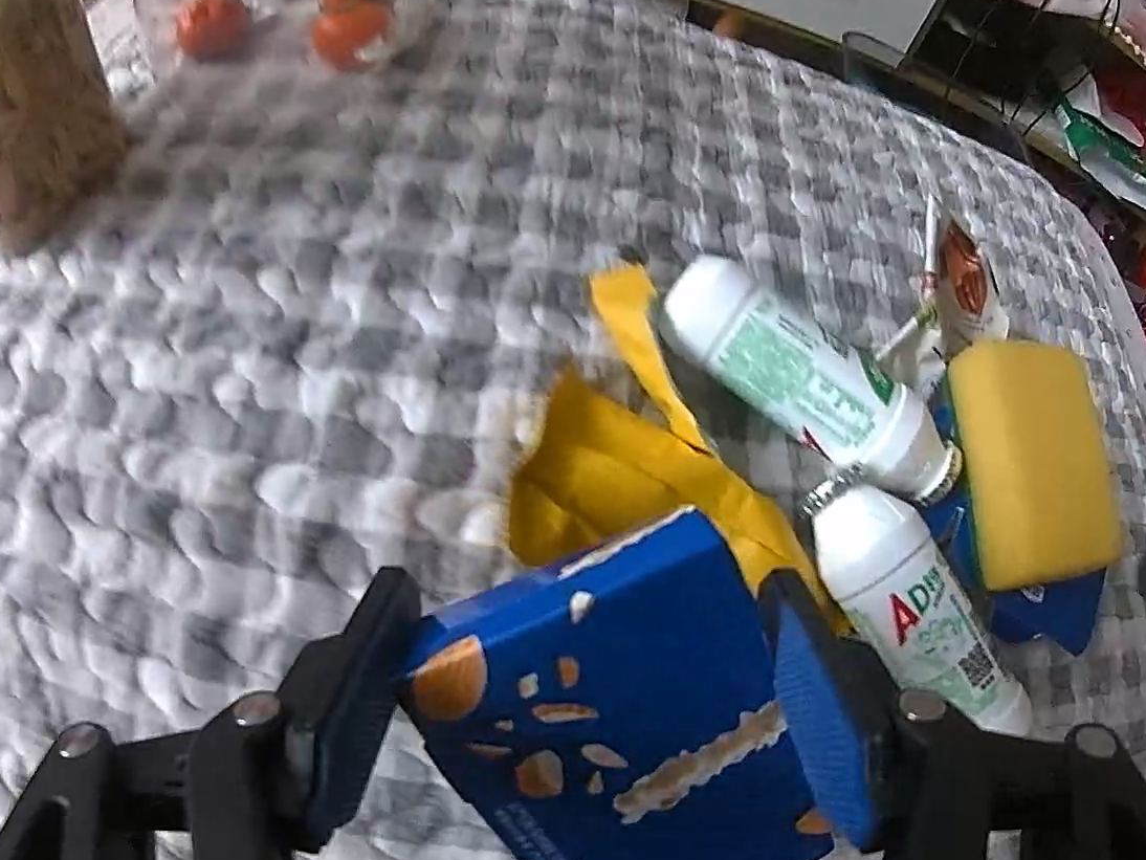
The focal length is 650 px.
Input: Measure the width of the white bottle at column 736, row 329 from the image.
Output: 32mm.
Input: how far away is the grey-and-white quilted cover at column 149, row 453 from the sponge at column 1028, row 424
Output: 284mm.
